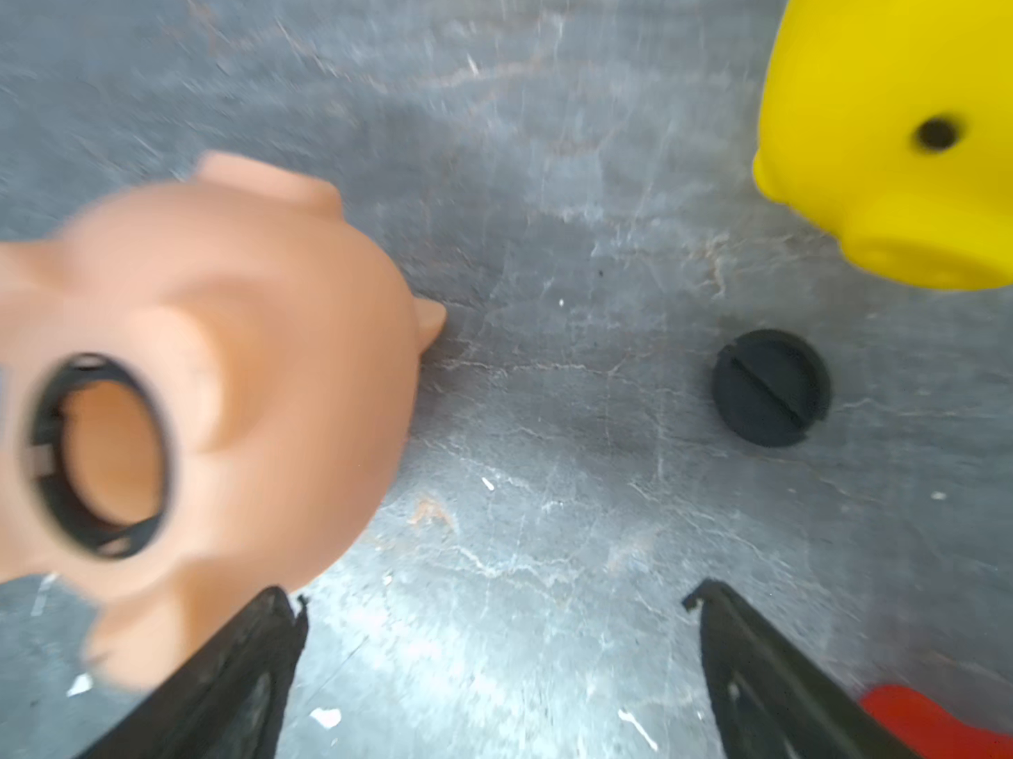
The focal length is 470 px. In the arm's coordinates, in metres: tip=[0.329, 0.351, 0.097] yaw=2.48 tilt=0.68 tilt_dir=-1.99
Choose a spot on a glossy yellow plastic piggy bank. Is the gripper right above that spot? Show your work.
Glossy yellow plastic piggy bank: at (969, 119)
Going straight down, the gripper lands at: (537, 531)
Gap right in the picture: about 0.095 m
Gap up in the picture: about 0.092 m
Picture right, in the arm's axes = (cos(yaw), sin(yaw)) = (cos(2.48), sin(2.48)) = (-0.789, 0.614)
Picture up, in the arm's axes = (-sin(yaw), cos(yaw)) = (-0.614, -0.789)
Move = gap right * picture right + gap up * picture up = 0.095 * (-0.789, 0.614) + 0.092 * (-0.614, -0.789) = (-0.131, -0.014) m
New position = tip + move = (0.329, 0.351) + (-0.131, -0.014) = (0.198, 0.337) m
Distance to move = sqrt((-0.131)^2 + (-0.014)^2) = 0.132 m
Lined up (within 0.02 m)? 0.132 >= 0.02, so no
